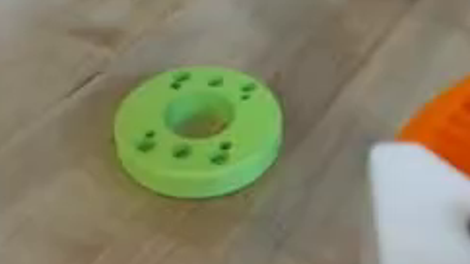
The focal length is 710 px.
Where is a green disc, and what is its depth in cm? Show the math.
Position in the image: (199, 119)
Edges: (115, 132), (280, 132)
Apparent size = 280 − 115 = 165 px
Physical size ≈ 8.5 cm
Depth = focal length × physical size ÷ apparent size = 710 × 8.5 ÷ 165 = 36.6 cm
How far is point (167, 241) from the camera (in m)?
0.338
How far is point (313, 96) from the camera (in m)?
0.430
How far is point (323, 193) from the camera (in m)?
0.370
